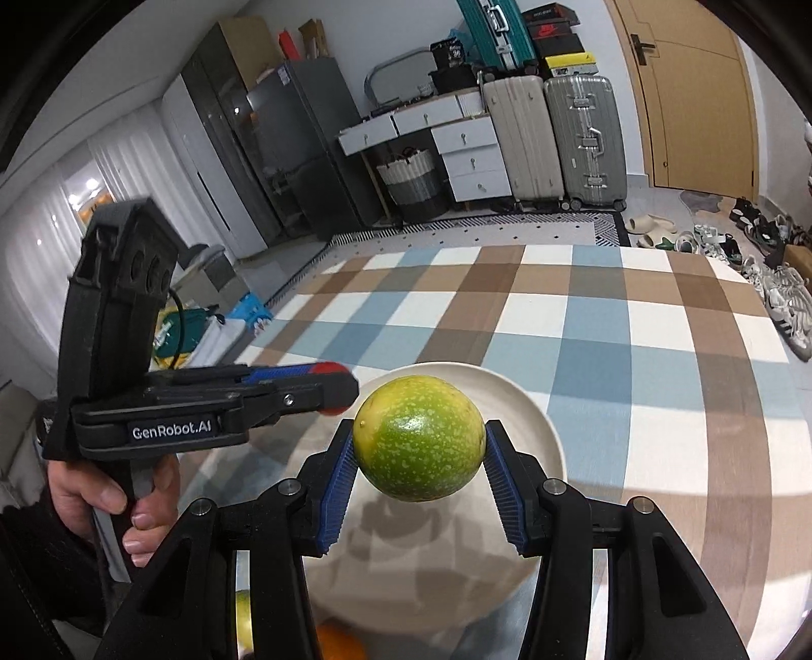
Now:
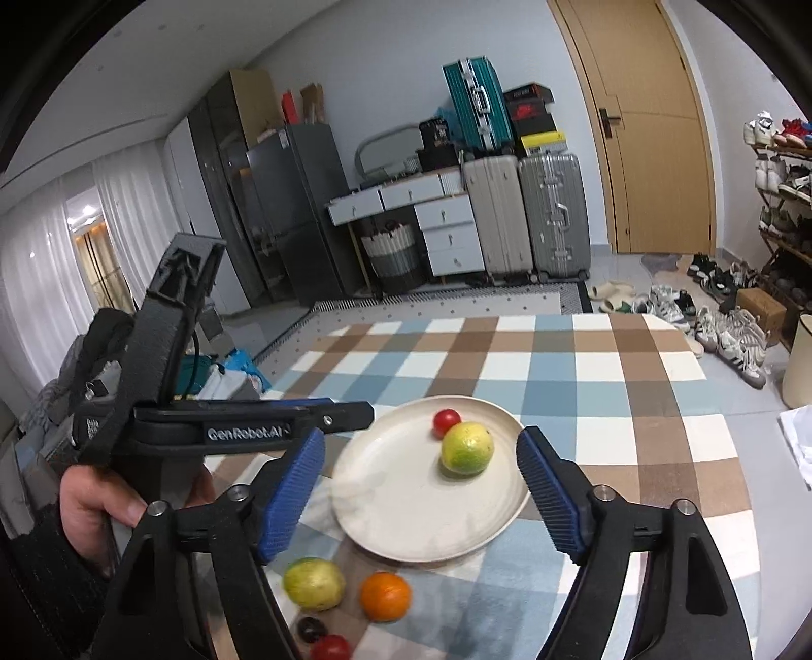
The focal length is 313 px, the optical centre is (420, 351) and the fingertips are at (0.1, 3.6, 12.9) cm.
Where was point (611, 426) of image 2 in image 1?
[676, 420]
